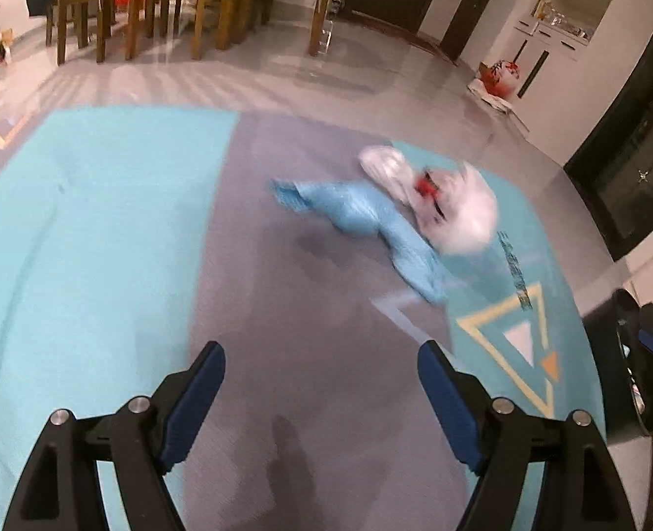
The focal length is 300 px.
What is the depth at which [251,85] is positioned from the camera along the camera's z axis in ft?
3.057

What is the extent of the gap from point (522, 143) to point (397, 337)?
2.050m

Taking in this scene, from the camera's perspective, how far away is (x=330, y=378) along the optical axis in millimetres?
150

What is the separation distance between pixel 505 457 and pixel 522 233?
30.9cm

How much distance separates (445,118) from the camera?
50.09 inches

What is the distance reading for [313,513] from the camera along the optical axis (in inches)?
4.27

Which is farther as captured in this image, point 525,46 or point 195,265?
point 525,46

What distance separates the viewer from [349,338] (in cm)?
16.6

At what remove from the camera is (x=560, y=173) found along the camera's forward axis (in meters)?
1.585

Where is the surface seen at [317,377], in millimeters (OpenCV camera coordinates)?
(-5, 58, 148)

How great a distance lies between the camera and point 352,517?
11.1cm

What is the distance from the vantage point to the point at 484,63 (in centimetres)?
205.3

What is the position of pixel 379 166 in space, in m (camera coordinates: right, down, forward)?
(0.042, -0.078, 0.227)

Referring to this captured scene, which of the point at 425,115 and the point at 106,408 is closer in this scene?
the point at 106,408

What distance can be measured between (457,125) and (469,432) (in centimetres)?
154.6

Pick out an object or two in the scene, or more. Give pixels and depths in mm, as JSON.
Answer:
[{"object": "twisted blue wrapper", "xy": [372, 221], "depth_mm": 180}, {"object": "white plastic bag", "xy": [460, 211], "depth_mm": 179}]

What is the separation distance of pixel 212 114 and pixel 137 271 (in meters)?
0.172

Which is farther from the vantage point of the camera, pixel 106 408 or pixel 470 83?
pixel 470 83
